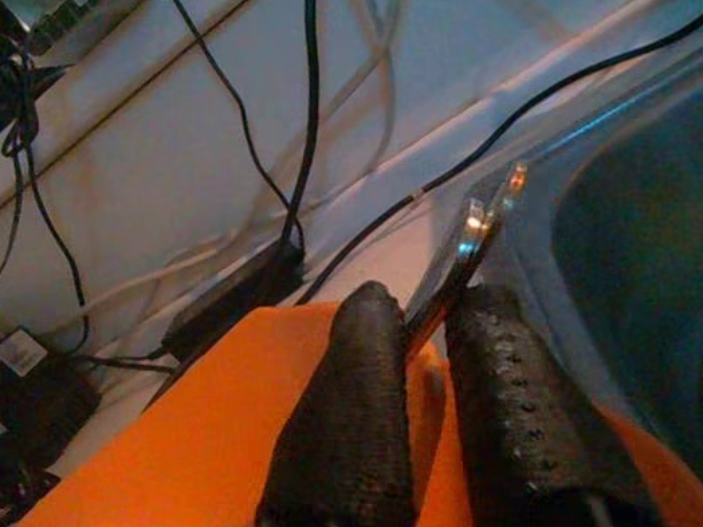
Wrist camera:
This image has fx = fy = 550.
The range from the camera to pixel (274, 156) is 0.442 m.
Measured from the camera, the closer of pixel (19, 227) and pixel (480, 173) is pixel (480, 173).
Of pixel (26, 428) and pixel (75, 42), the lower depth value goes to pixel (75, 42).
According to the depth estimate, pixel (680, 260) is 0.323 m from the camera.
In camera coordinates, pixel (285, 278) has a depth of 0.446 m.
